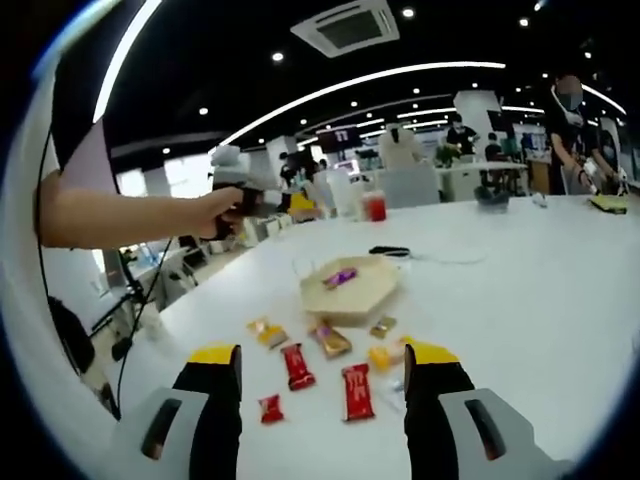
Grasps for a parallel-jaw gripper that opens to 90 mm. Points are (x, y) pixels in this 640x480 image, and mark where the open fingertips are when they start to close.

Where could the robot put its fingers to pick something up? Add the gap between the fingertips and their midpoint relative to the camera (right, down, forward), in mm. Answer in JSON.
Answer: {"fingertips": [[245, 335], [275, 318]], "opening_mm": 70, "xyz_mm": [-125, 156, 384]}

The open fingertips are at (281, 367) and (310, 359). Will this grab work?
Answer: Yes

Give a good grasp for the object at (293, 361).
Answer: [[281, 370], [311, 359]]

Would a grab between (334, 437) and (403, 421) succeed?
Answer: No

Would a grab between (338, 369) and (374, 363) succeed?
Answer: No

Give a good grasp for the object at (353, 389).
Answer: [[338, 394], [378, 385]]

